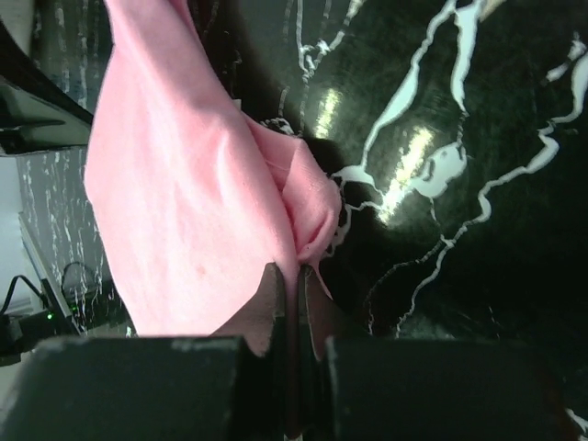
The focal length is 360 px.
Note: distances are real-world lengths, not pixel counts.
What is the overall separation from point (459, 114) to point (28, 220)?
2.869 ft

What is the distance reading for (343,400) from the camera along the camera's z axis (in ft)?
0.104

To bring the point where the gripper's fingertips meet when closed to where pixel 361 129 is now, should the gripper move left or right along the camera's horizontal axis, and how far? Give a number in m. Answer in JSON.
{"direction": "right", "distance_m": 0.026}

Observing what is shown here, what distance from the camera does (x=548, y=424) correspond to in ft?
0.096

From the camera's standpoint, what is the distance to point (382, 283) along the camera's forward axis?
0.476 feet

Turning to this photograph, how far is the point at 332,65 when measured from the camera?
0.142 metres

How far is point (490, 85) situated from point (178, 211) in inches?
6.40

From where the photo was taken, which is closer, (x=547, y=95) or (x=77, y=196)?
(x=547, y=95)

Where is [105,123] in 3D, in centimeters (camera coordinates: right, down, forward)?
(-13.4, -7.0, 24.8)

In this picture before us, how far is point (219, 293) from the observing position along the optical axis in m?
0.190

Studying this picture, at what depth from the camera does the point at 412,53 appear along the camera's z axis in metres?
0.119

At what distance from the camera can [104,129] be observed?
0.823 feet

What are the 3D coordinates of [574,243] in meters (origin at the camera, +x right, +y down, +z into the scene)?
(0.076, 0.005, 0.098)

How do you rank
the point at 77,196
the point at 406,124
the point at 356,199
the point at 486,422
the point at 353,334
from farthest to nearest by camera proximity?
the point at 77,196
the point at 356,199
the point at 406,124
the point at 353,334
the point at 486,422

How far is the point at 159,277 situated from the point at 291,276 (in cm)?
13.9

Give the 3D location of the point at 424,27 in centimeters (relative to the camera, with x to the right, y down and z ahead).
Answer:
(4.1, -6.3, 11.5)

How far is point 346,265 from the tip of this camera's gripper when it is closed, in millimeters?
24

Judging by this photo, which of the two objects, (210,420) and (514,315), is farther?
(514,315)

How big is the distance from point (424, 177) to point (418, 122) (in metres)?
0.019

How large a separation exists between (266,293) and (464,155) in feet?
0.248

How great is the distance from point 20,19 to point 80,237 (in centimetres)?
25.5

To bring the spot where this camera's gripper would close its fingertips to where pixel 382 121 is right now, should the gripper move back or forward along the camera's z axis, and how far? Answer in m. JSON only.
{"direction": "back", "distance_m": 0.018}

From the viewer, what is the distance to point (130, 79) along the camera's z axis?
8.61 inches

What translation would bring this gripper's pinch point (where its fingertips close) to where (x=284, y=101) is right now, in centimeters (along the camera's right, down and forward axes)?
(-0.4, -7.5, 1.4)

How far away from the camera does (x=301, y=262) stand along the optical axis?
14.1 centimetres

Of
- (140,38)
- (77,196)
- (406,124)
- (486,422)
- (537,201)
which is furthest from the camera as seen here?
(77,196)

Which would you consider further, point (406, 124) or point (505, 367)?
point (406, 124)
